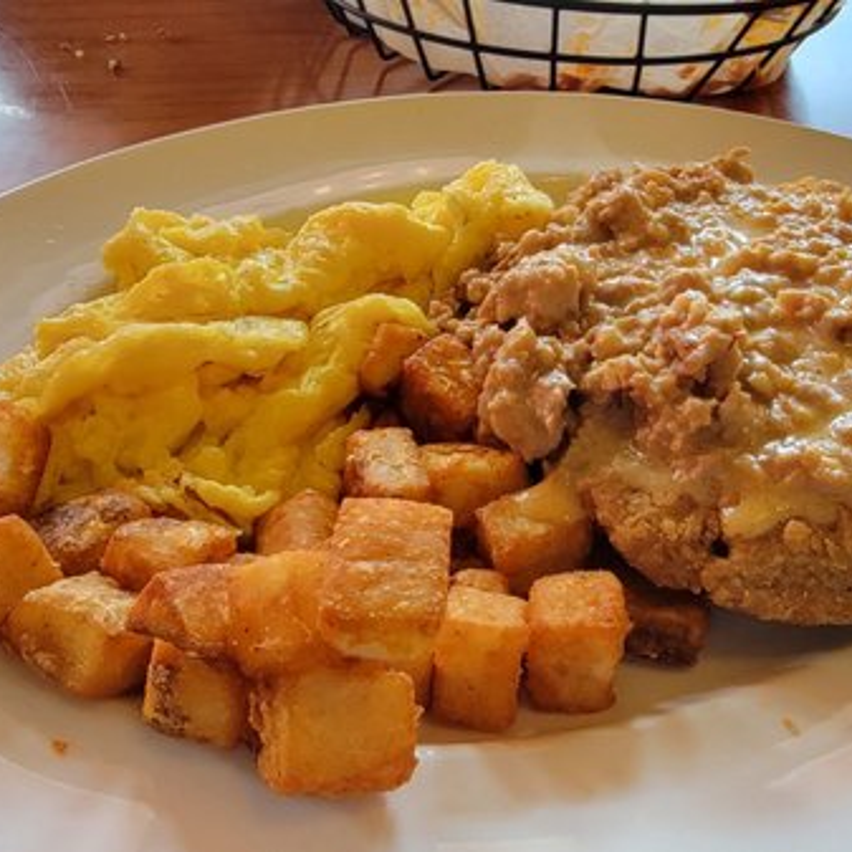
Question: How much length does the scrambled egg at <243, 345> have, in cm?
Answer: approximately 13cm

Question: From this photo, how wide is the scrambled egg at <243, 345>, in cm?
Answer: approximately 8cm

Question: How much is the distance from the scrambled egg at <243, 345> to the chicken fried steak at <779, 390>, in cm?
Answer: approximately 13cm

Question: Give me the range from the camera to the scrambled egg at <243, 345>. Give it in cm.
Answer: approximately 43cm

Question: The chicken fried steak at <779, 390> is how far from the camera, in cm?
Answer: approximately 40cm

